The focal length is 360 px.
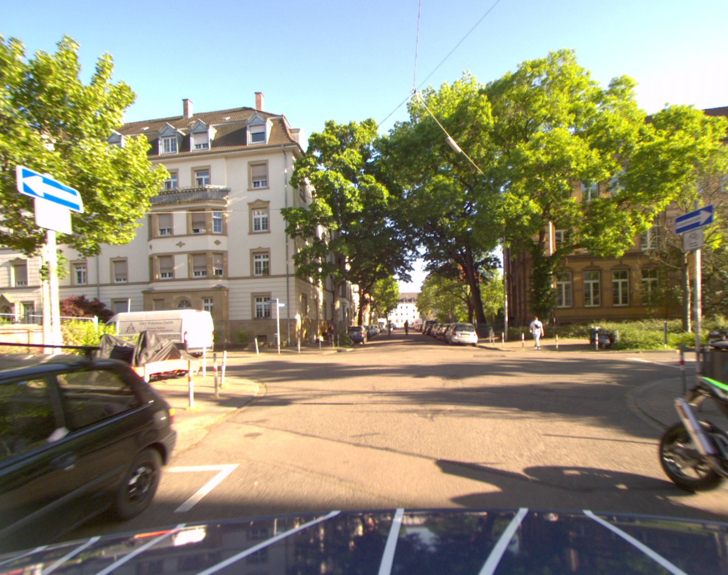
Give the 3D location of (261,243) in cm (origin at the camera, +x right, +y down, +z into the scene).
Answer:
(-711, -304, 2746)

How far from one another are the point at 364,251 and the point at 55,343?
1579 centimetres

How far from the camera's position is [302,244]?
28778 mm

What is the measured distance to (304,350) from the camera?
2338 centimetres

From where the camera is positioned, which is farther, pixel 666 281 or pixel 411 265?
pixel 411 265

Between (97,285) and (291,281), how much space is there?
16.1m

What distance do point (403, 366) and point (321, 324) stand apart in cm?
2186

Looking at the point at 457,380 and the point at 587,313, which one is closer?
the point at 457,380

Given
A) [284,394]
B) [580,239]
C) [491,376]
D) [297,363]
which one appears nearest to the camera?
[284,394]

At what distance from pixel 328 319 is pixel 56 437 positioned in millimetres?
34473

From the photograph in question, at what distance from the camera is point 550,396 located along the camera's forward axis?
7.30m

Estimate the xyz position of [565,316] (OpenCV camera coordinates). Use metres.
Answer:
(16.81, 2.39, 28.68)

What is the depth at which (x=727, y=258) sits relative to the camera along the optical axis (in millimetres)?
20527

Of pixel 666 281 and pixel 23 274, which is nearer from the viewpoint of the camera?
pixel 666 281

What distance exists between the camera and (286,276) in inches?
1050

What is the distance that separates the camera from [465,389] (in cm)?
828

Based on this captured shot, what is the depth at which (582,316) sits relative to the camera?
28349mm

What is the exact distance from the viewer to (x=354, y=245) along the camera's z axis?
981 inches

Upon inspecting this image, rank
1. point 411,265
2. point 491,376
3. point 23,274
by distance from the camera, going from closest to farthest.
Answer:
point 491,376 → point 23,274 → point 411,265

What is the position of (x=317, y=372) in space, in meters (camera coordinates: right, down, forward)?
(-1.56, 2.97, 12.67)

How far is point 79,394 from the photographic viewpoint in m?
2.84

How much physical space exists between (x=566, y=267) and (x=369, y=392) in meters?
26.7

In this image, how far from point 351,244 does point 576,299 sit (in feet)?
62.3
